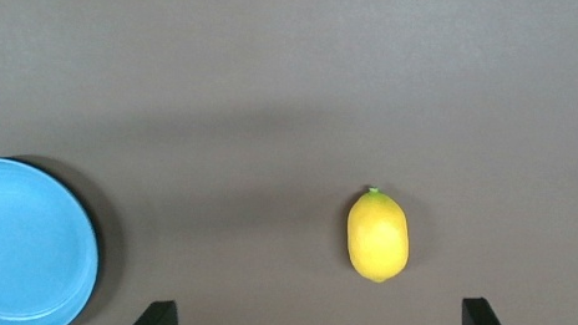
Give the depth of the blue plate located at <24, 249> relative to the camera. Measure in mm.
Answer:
Close to 498mm.
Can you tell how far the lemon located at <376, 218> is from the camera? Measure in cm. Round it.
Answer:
Roughly 46cm from the viewpoint.
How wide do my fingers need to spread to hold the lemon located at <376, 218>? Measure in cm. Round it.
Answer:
Somewhere near 6cm.
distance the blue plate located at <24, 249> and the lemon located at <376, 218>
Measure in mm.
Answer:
Close to 370mm.
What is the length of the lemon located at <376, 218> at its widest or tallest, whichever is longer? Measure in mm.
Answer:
Around 88mm, longest side.
